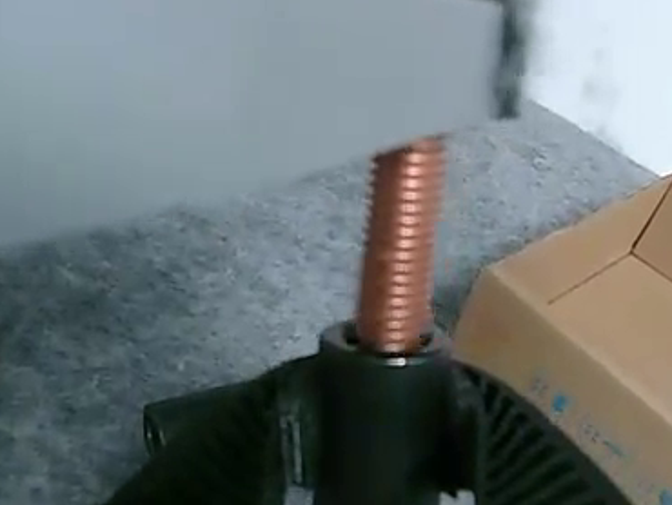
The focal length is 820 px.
Q1. Which has the lower depth value, the point at (115, 335) or the black sleeve at (376, 495)?
A1. the black sleeve at (376, 495)

Q2. From this vantage point, how far off is the point at (220, 344)? No need to be exact.
A2. roughly 28 cm

Q3. Which is further off, the point at (529, 495) or the point at (603, 102)?
A3. the point at (603, 102)

Q4. Can you tell if the point at (142, 429) is closer to the camera than the point at (556, 476)? Reply YES or NO.
A4. NO

Q5. distance camera the point at (48, 297)
No need to be exact.
A5. roughly 28 cm

